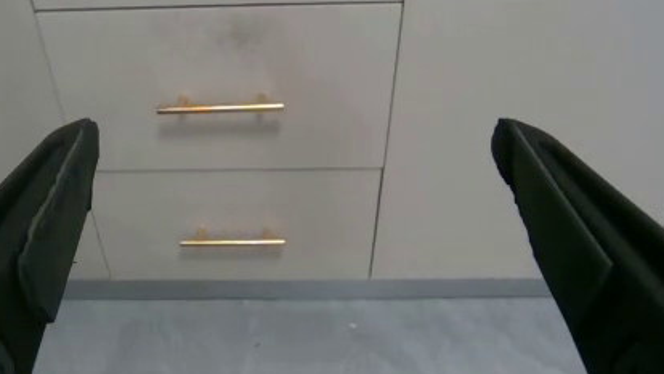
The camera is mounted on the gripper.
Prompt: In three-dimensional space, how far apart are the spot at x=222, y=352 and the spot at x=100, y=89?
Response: approx. 459 mm

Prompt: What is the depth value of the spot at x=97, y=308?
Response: approx. 884 mm

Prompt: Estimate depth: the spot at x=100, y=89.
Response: approx. 630 mm

